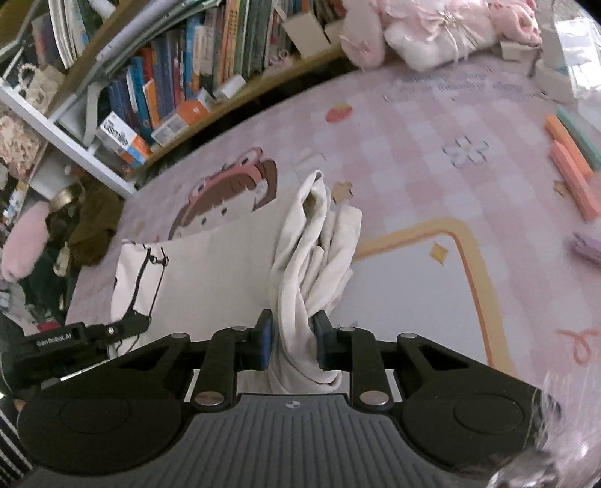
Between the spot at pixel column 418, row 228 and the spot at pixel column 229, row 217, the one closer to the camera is the spot at pixel column 418, row 228.
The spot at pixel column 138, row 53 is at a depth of forty centimetres.
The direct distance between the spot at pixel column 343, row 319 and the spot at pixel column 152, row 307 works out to eighteen centimetres.
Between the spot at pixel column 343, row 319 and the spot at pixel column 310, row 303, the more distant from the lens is the spot at pixel column 343, row 319.
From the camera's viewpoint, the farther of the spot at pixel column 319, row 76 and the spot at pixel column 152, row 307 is the spot at pixel column 319, row 76.
